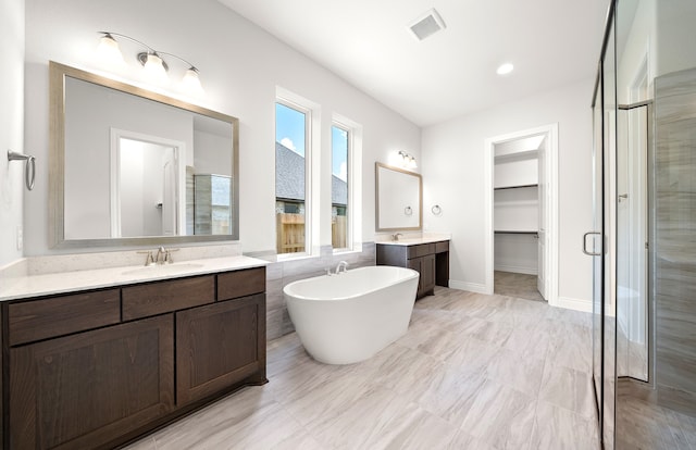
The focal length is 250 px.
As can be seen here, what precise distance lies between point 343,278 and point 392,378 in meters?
1.17

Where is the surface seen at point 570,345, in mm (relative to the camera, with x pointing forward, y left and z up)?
(2277, -2003, -1082)

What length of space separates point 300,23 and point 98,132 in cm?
180

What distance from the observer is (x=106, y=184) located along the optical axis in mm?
1587

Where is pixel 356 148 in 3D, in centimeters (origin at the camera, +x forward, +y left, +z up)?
(346, -11, 105)

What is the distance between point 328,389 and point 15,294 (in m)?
1.59

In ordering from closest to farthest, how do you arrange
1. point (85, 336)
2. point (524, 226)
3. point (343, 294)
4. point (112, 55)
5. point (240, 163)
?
point (85, 336), point (112, 55), point (240, 163), point (343, 294), point (524, 226)

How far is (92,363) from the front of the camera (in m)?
1.14

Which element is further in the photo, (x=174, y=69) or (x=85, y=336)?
(x=174, y=69)

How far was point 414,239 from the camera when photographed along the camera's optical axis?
396 centimetres

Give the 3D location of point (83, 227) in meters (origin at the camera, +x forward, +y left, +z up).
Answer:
(1.50, 1.57, -0.02)

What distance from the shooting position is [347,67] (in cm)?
290

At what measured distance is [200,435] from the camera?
52.2 inches

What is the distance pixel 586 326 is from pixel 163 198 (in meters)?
4.10

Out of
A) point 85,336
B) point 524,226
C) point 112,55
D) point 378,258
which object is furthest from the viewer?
point 524,226

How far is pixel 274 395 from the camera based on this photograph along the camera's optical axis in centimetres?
164

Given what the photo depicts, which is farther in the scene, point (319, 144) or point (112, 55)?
point (319, 144)

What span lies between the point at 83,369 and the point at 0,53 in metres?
1.39

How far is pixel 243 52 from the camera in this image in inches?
87.3

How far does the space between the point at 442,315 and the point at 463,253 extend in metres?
1.47

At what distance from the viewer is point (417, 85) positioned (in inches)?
128

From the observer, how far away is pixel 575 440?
50.7 inches

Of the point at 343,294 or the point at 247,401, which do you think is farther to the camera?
the point at 343,294
